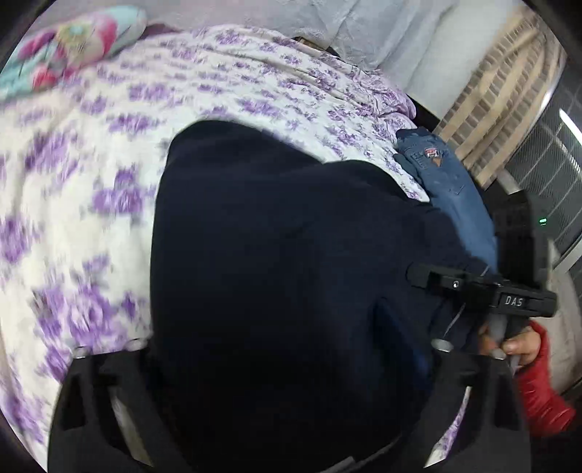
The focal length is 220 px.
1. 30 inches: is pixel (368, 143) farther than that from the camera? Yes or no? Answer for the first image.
No.
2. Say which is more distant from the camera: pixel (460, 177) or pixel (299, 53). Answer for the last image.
Pixel (299, 53).
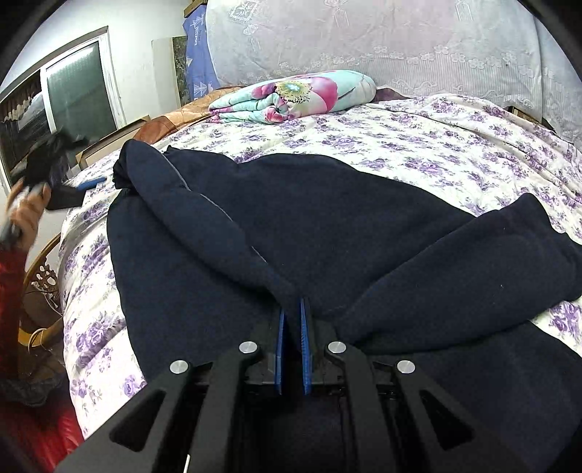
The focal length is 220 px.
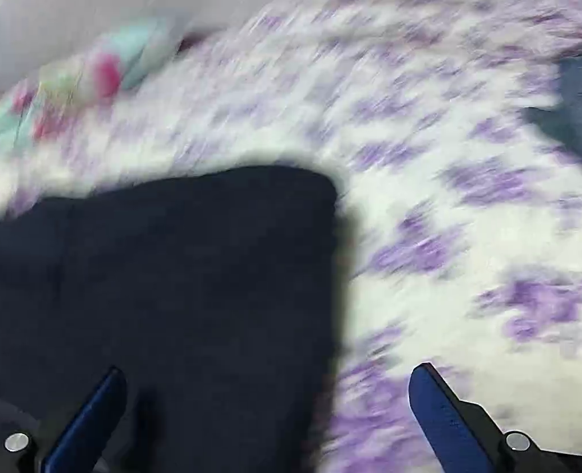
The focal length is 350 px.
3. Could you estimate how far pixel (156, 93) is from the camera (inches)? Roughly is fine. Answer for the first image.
Around 8 inches.
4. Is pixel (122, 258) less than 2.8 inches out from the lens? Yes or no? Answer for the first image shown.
No.
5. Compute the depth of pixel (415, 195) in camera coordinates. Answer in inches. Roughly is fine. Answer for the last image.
Around 8 inches.
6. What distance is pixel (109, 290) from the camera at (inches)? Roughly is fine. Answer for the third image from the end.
Around 3 inches.
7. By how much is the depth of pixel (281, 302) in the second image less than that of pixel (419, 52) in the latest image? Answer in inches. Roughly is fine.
14 inches.
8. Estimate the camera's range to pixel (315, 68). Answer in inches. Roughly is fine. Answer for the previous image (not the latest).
Around 27 inches.
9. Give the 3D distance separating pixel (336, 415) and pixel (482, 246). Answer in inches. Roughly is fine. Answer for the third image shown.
Around 4 inches.
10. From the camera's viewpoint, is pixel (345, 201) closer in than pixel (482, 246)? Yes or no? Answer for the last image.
No.
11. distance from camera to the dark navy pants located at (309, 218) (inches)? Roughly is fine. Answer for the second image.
Around 6 inches.
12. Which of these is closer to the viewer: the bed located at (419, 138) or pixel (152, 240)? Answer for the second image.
Pixel (152, 240).
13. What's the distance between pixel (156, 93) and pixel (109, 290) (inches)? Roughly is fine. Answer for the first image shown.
Around 10 inches.
